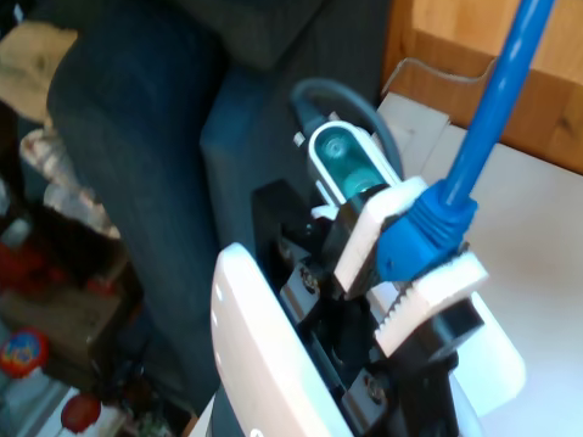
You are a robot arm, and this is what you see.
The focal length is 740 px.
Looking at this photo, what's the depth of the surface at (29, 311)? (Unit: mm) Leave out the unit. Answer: 3653
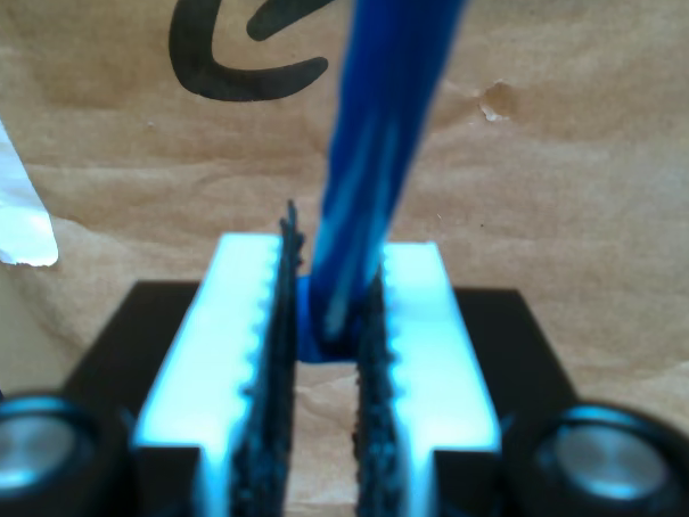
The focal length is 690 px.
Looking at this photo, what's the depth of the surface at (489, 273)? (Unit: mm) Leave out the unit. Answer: 302
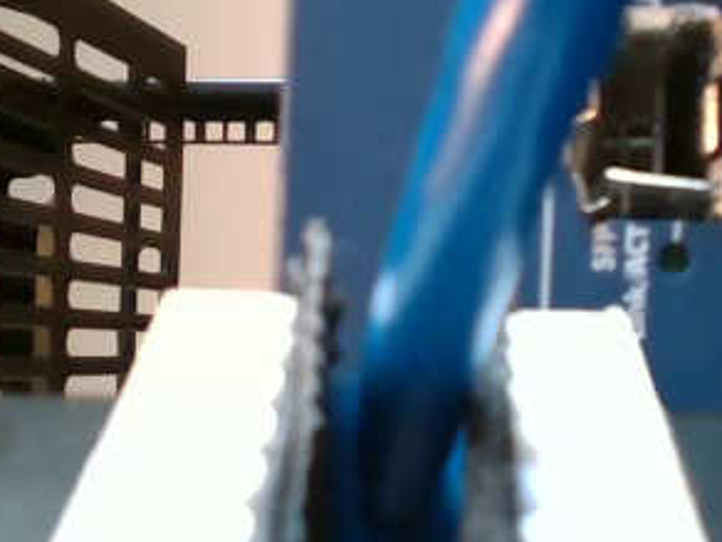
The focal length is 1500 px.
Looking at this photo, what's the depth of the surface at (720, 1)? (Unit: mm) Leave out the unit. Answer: 117
